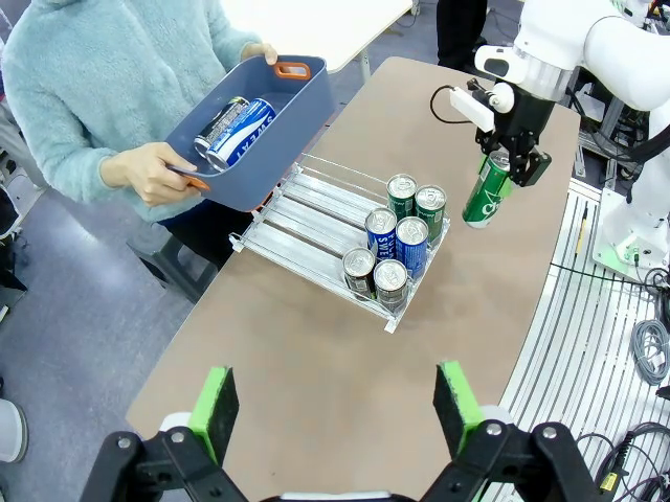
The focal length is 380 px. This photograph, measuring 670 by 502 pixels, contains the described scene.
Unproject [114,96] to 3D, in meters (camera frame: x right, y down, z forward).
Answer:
(-0.398, -0.282, 0.554)

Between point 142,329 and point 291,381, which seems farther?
point 142,329

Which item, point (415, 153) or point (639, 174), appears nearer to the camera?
point (415, 153)

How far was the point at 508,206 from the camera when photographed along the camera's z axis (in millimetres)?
733

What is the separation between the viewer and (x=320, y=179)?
32.94 inches

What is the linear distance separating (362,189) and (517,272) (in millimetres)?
366

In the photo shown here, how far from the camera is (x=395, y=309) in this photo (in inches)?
25.24

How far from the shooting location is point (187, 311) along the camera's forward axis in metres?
1.733

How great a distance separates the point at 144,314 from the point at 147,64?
1503mm

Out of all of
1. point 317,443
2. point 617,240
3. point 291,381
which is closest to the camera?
point 317,443

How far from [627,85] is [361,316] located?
557 mm

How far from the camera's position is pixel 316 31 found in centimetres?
119.5

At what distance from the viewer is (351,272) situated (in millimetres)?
583

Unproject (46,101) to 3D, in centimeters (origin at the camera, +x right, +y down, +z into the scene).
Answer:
(-50.6, -26.6, 48.0)

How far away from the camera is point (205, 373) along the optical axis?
66.2 cm

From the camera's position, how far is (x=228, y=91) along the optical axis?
652 mm

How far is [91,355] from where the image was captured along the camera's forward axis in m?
1.675

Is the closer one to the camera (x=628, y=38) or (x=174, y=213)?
(x=628, y=38)

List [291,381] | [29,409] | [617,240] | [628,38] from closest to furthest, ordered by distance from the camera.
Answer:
[628,38]
[291,381]
[617,240]
[29,409]

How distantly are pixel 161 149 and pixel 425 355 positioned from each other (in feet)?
1.792

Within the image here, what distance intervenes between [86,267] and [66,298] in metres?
0.238

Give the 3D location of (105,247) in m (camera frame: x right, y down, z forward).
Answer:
(-1.416, -0.039, 2.013)

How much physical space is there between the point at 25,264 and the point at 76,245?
587 millimetres
